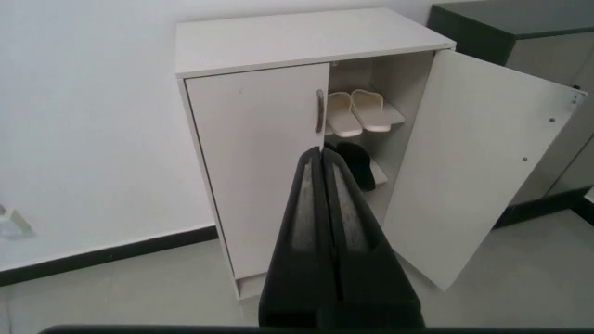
Is the surface at (224, 100) more in the foreground than the surface at (388, 206)?
yes

How far back from the lens is the surface at (440, 250)? Reply in plain English.
The surface at (440, 250) sits 0.821 meters from the camera.

At what distance from the camera does the surface at (493, 314) appear? Reply in plain English.
The surface at (493, 314) has a depth from the camera of 1.078 meters.

I need to know which is nearer the camera, the surface at (55, 148) or the surface at (459, 303). Reply in plain English.
Between the surface at (55, 148) and the surface at (459, 303), the one that comes first in depth is the surface at (55, 148).

please estimate depth for the surface at (126, 276)
Reply in plain English.
Measured from the camera, the surface at (126, 276) is 1.069 meters away.

What distance is there between the surface at (55, 148) and the surface at (126, 276)? Reply in plain English.
The surface at (55, 148) and the surface at (126, 276) sit about 0.515 meters from each other.

